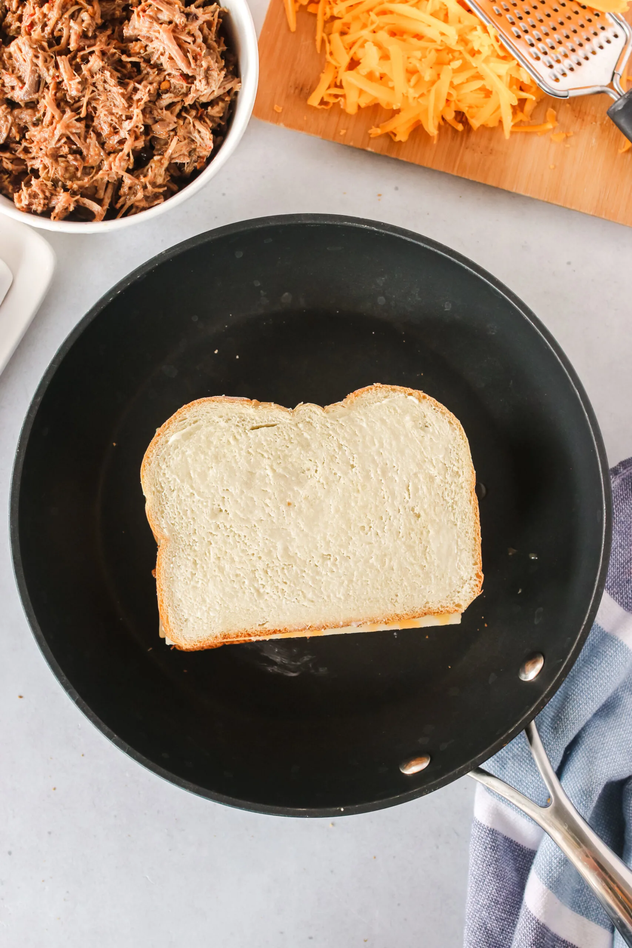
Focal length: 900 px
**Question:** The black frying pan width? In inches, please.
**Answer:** Roughly 10.6 inches.

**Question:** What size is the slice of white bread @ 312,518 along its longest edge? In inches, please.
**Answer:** Roughly 5.5 inches.

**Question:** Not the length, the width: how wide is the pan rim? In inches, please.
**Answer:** Roughly 9.9 inches.

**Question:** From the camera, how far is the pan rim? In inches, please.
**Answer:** Roughly 14.9 inches.

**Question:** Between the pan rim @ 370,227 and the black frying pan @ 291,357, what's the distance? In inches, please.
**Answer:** Roughly 2.7 inches.

